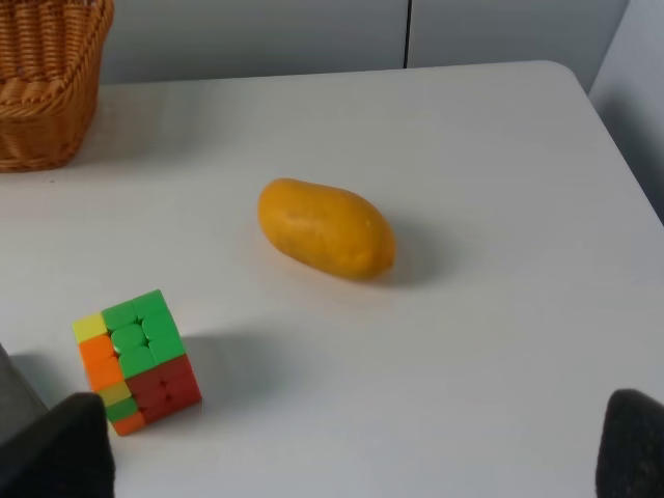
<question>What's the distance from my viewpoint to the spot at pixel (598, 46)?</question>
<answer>28.2 inches.</answer>
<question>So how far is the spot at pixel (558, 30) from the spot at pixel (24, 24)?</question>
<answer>21.5 inches.</answer>
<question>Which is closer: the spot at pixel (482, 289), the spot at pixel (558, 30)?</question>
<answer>The spot at pixel (482, 289).</answer>
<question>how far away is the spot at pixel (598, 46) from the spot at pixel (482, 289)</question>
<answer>16.0 inches.</answer>
